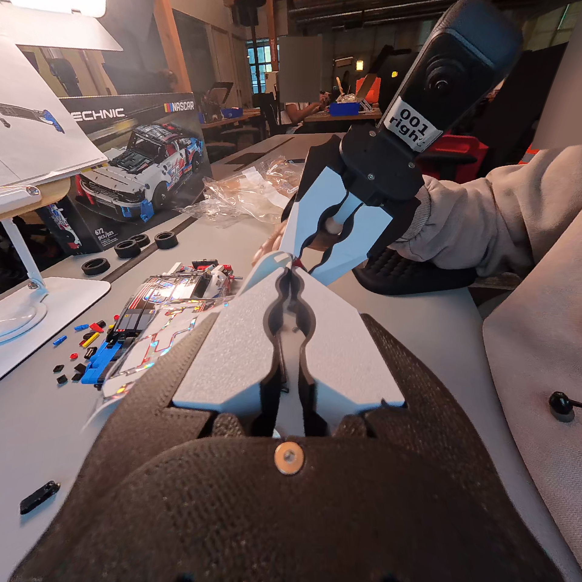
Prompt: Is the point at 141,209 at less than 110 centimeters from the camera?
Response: Yes.

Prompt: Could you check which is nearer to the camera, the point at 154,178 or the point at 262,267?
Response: point at 262,267

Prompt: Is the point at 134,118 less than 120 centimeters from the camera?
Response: Yes.

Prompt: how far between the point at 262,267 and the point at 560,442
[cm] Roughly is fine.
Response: 25

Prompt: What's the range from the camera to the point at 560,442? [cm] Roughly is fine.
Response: 18

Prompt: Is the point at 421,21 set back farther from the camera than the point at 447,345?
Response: Yes.

